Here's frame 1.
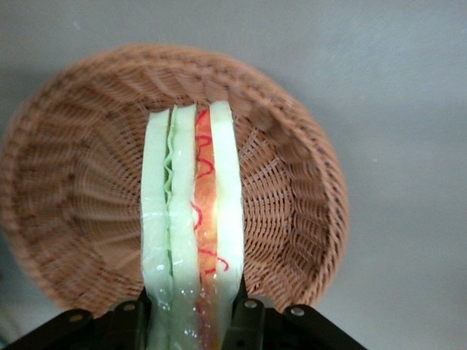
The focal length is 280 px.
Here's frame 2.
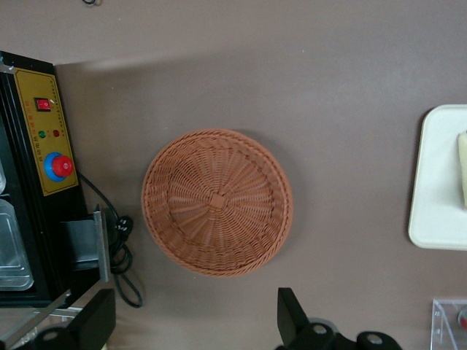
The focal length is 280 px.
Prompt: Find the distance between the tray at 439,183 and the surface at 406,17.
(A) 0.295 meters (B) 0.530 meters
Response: A

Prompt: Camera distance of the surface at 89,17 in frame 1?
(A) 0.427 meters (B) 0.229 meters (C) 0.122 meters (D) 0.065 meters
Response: B

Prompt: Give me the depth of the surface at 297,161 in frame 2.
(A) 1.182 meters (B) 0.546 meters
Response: B

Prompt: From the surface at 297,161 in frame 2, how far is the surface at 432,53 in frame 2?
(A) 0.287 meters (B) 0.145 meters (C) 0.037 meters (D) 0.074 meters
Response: A

